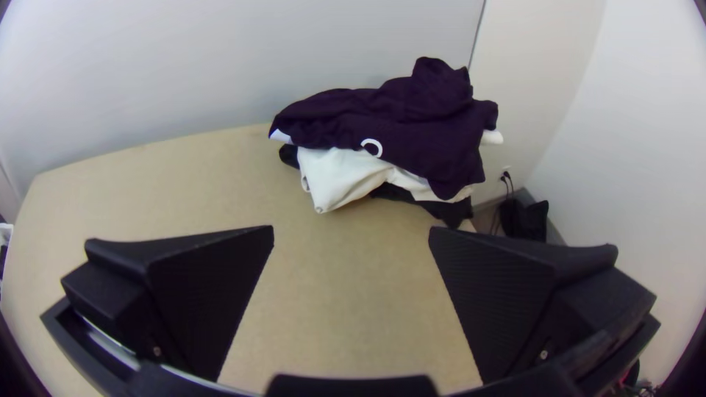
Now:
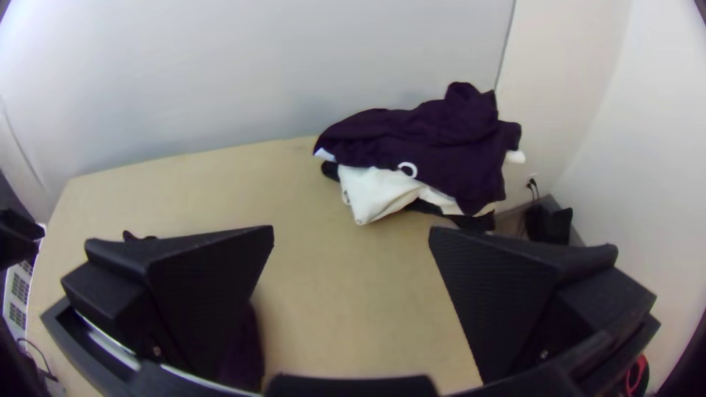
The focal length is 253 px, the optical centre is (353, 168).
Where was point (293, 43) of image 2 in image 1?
[255, 25]
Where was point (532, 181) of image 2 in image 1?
[505, 174]
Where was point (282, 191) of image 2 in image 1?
[237, 180]
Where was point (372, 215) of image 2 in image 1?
[334, 202]
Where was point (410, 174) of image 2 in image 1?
[375, 153]
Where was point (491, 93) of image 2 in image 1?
[464, 69]
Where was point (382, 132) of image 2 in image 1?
[343, 109]
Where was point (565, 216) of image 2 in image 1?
[540, 209]
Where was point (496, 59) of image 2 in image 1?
[469, 46]
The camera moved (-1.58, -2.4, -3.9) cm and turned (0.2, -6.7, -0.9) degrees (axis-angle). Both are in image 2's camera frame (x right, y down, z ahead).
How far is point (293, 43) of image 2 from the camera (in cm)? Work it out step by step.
Match in image 1: (255, 25)
Lens distortion: too large to triangulate
Estimated depth ~ 48.3 cm
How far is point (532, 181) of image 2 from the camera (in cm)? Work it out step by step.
Match in image 1: (505, 174)
Lens distortion: too large to triangulate
Estimated depth ~ 114.7 cm
